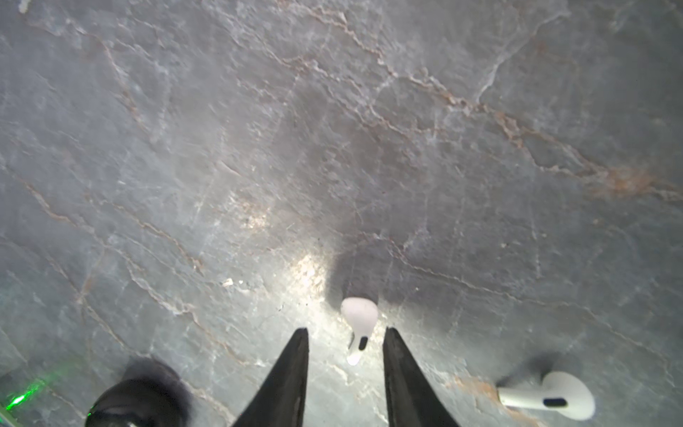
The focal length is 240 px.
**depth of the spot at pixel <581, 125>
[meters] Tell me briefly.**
The spot at pixel <581, 125> lies at roughly 0.089 meters from the camera.

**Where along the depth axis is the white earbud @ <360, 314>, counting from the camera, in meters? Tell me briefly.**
The camera is separated from the white earbud @ <360, 314> by 0.105 meters.

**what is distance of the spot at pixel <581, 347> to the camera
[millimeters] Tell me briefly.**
From the lens, the spot at pixel <581, 347> is about 101 millimeters away.

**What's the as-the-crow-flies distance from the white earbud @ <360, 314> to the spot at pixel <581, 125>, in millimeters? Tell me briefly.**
The straight-line distance between the white earbud @ <360, 314> and the spot at pixel <581, 125> is 110 millimeters.

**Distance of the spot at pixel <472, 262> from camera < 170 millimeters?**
Yep

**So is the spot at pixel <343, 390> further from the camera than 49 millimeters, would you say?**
Yep

